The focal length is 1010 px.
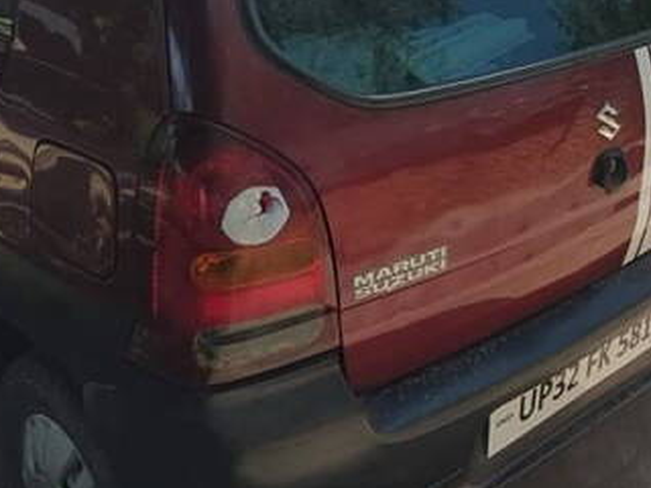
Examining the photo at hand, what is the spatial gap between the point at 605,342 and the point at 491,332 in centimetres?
31

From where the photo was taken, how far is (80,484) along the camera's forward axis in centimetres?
199

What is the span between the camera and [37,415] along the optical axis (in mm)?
2019

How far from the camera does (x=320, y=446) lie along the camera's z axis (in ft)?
5.48

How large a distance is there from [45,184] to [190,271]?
39 centimetres

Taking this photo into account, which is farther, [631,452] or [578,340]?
[631,452]

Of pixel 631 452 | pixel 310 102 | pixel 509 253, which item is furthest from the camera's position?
pixel 631 452

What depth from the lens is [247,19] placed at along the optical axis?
1.54 meters

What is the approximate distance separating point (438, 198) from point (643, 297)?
26.4 inches

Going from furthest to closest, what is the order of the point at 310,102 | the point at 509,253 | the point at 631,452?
the point at 631,452, the point at 509,253, the point at 310,102

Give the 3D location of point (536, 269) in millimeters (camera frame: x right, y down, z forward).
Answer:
(405, 49, 1950)

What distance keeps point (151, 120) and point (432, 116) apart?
0.47 m

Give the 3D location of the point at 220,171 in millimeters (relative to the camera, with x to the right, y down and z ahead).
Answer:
(-155, -108, 1509)

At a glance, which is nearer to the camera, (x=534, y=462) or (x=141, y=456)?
(x=141, y=456)

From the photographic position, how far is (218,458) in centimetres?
161

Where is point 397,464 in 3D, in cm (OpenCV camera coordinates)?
(12, 38, 177)

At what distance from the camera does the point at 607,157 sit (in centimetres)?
197

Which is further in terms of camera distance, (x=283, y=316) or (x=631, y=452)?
(x=631, y=452)

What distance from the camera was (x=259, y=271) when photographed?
157cm

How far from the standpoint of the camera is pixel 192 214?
5.01ft

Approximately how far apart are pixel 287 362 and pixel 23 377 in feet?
2.07

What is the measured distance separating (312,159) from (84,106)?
1.30 ft

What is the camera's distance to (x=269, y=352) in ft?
5.32
